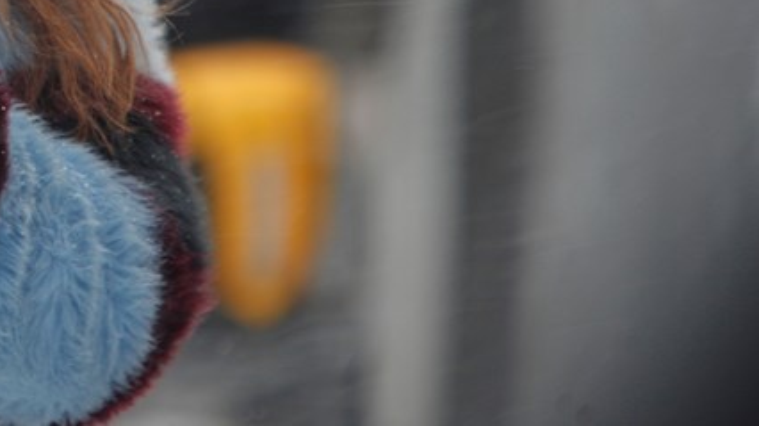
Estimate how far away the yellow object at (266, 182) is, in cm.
905.0
